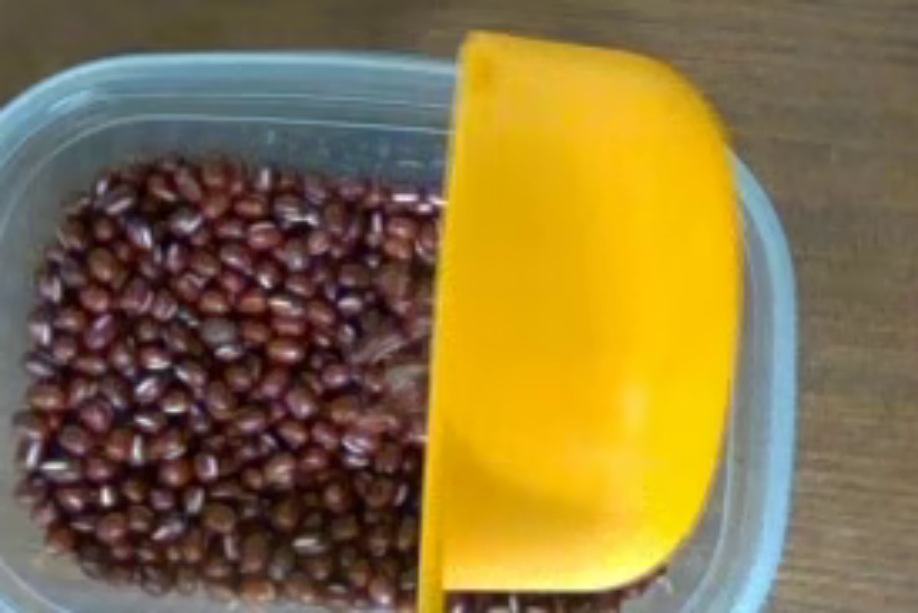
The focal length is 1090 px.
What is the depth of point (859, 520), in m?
0.27
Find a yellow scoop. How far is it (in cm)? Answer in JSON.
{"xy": [584, 296], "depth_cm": 10.7}
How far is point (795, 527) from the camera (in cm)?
26.4
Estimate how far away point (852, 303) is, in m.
0.27
